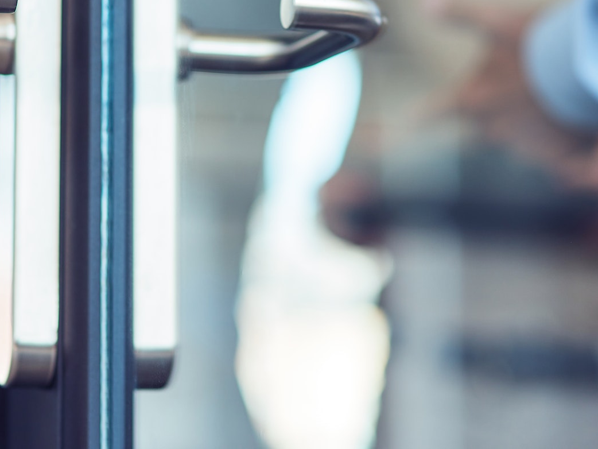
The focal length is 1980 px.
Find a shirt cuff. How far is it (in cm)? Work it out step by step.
Pixel: (560, 72)
Edge pixels: (540, 16), (582, 129)
Span in pixels = sqrt((582 - 540)^2 + (129 - 16)^2) = 121 px
Actual span: about 8.0 cm
Distance from the camera = focal length * actual span / span in pixels = 1980 * 8.0 / 121 = 130.9 cm
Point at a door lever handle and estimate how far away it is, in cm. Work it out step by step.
Pixel: (292, 47)
Edge pixels: (179, 64), (379, 11)
Span in pixels = sqrt((379 - 179)^2 + (64 - 11)^2) = 207 px
Actual span: about 9.4 cm
Distance from the camera = focal length * actual span / span in pixels = 1980 * 9.4 / 207 = 89.9 cm
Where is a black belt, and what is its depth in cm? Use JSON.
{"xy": [588, 357], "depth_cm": 191.3}
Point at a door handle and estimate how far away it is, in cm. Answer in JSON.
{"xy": [4, 51], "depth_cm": 89.1}
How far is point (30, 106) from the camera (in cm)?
87.1
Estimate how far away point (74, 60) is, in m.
0.863
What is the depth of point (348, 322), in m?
1.929
